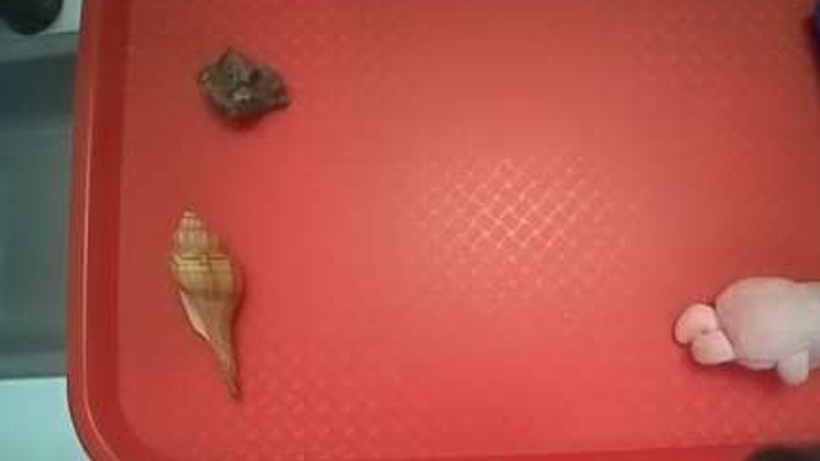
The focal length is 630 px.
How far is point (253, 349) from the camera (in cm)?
28.9
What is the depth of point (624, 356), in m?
0.291
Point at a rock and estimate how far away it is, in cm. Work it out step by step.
Pixel: (239, 83)
Edges: (203, 69), (282, 108)
Apparent size = √((282 - 203)² + (108 - 69)²) = 88 px
Actual size ≈ 3.8 cm
Depth = focal length × actual size / apparent size = 630 × 3.8 / 88 = 27.2 cm
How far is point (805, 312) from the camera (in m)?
0.275
